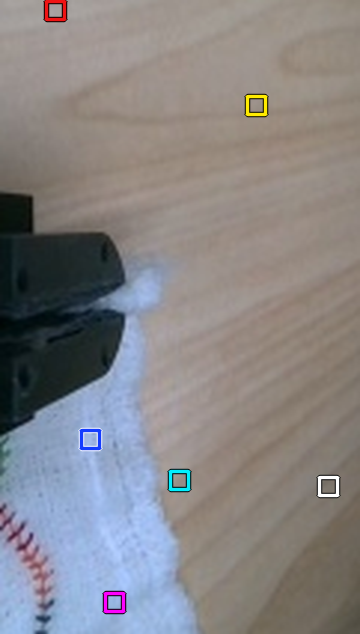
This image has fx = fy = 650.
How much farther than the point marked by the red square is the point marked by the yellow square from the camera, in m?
0.027 metres.

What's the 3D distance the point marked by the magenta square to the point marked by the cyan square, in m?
0.029 metres.

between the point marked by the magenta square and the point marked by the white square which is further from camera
The point marked by the white square.

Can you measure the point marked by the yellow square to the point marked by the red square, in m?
0.046 metres.

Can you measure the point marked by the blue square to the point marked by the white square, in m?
0.080 metres.

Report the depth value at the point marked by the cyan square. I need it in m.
0.140 metres.

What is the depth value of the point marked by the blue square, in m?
0.106 metres.

